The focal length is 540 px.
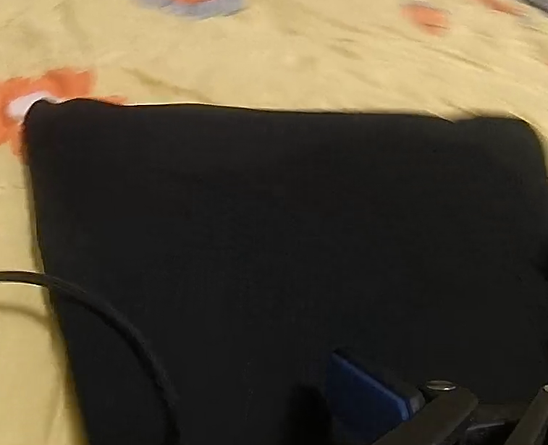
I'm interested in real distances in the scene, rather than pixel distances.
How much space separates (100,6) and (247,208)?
289 mm

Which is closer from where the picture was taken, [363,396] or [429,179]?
[363,396]

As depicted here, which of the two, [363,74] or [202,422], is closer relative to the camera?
[202,422]

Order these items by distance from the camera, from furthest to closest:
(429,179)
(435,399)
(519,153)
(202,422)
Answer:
(519,153) → (429,179) → (202,422) → (435,399)

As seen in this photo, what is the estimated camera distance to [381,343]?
182 millimetres

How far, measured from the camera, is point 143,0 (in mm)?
426

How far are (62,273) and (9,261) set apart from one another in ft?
0.109

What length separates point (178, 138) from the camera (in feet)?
0.793

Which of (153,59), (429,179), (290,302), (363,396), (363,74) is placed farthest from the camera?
(363,74)

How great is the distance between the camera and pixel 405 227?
22.7 centimetres

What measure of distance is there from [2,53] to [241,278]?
0.848 ft

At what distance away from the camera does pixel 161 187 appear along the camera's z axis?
8.50 inches

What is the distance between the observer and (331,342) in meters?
0.178

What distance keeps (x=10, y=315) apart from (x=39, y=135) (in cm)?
10.1

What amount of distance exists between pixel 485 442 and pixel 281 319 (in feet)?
0.326

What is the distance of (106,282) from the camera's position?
17.9 centimetres

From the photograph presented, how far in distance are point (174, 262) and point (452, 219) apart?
126 mm

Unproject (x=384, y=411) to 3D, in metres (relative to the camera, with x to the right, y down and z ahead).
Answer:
(0.025, 0.040, 0.111)

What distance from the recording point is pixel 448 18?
1.811ft

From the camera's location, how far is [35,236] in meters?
0.211

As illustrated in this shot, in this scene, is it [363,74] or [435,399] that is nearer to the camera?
[435,399]

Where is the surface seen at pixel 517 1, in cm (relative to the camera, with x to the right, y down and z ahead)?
(41.8, -35.5, 77.7)

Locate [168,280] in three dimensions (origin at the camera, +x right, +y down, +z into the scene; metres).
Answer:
(-0.036, 0.020, 0.183)
